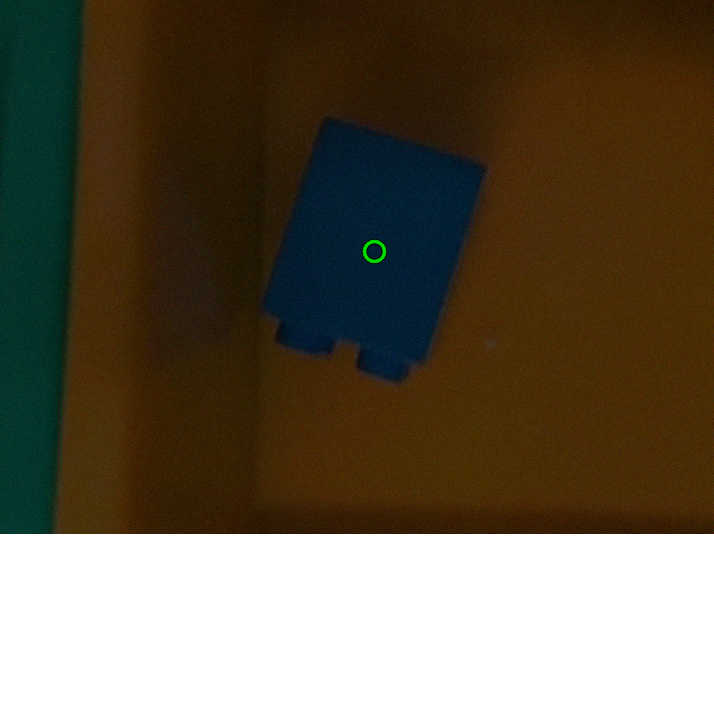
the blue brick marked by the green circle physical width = 3.2 centimetres
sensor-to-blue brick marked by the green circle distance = 18.5 centimetres
